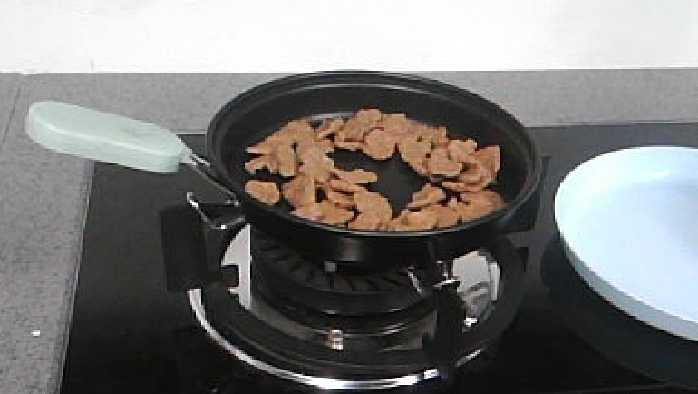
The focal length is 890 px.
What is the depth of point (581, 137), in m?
0.644
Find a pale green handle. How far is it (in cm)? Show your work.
Position in the image: (93, 135)
Opposite edges: (28, 119), (190, 157)
Size in pixels = √((190 − 28)² + (157 − 119)²) = 166 px
Physical size ≈ 6.7 cm
Distance from the camera = focal length × physical size / size in pixels = 890 × 6.7 / 166 = 35.9 cm
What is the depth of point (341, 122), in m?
0.488
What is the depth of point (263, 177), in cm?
45.0
